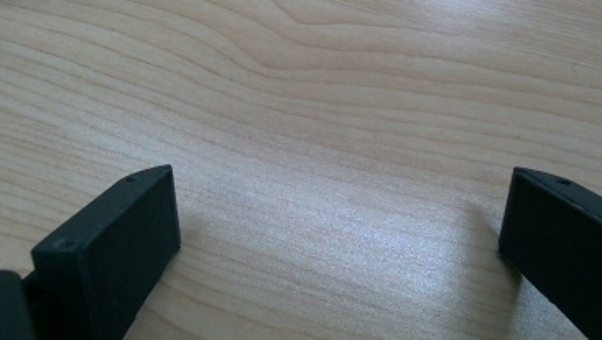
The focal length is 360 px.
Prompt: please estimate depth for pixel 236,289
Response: 9.7 cm

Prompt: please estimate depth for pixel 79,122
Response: 12.0 cm

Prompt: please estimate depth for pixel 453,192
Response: 10.7 cm

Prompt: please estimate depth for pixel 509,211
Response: 8.3 cm

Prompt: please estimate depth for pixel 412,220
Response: 10.4 cm

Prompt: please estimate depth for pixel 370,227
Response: 10.3 cm

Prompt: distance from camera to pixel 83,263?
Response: 5.6 cm

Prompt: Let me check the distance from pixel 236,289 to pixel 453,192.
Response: 6.9 cm

